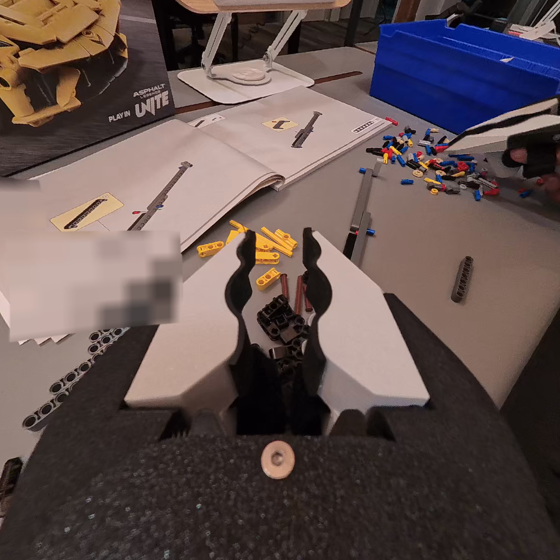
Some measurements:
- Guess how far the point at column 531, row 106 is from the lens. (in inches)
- 12 in.
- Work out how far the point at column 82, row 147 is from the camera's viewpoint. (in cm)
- 33 cm.
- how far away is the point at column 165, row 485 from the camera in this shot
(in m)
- 0.05 m.
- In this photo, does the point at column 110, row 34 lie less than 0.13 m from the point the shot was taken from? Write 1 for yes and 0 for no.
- 0
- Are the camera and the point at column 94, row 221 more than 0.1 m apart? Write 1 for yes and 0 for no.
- 1
